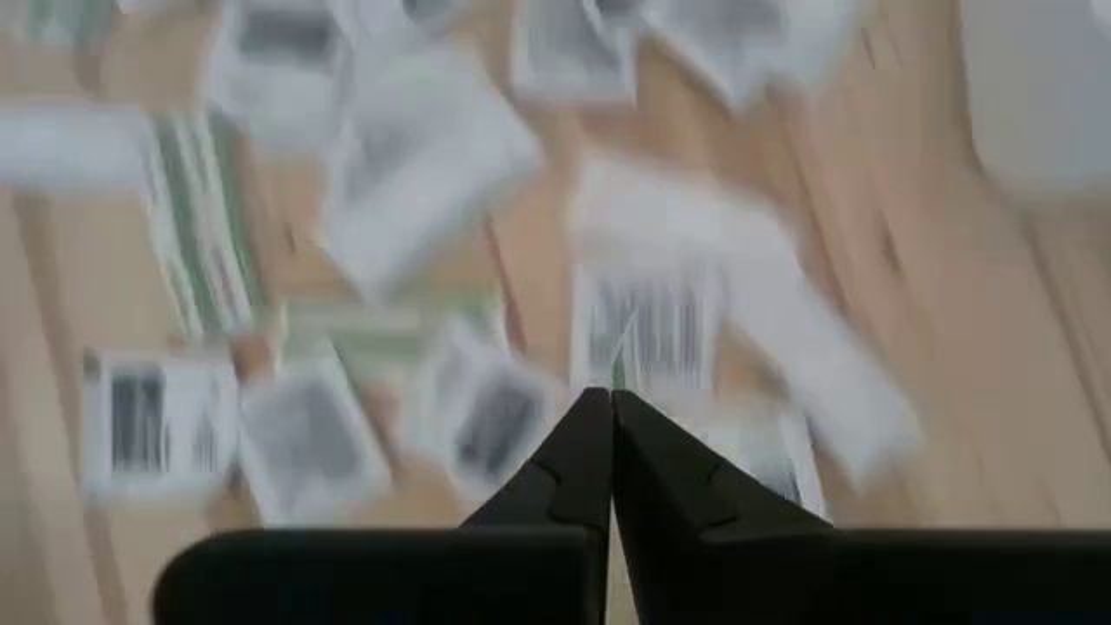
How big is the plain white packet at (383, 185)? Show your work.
Physical span ≈ 8.8 cm
Endpoints: (317, 239), (498, 93)
Span in the image = √((498 - 317)² + (239 - 93)²) = 233 px
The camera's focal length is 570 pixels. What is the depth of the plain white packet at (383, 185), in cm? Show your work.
Depth = focal length · physical span / span in the image = 570 · 8.8 / 233 = 21.5 cm
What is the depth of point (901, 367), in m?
0.213
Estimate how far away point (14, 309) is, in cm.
21.1
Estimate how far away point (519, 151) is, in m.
0.216
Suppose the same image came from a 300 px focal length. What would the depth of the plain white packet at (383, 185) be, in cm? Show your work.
Depth = focal length · physical span / span in the image = 300 · 8.8 / 233 = 11.3 cm
